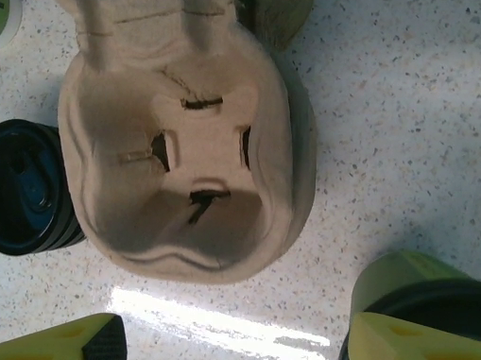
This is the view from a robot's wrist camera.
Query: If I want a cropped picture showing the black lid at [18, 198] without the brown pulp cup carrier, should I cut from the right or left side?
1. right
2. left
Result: 1
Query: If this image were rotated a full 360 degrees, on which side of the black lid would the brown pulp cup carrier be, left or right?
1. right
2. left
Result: 1
